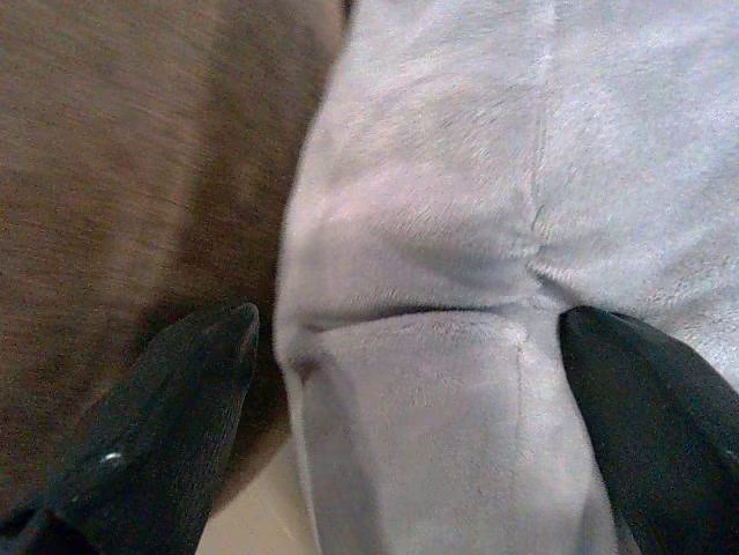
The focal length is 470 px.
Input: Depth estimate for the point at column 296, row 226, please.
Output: About 0.106 meters.
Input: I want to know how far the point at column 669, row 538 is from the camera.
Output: About 0.072 meters.
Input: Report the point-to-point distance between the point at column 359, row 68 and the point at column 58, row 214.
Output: About 0.068 meters.
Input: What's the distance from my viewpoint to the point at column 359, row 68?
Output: About 0.106 meters.
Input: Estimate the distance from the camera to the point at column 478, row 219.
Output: About 0.085 meters.
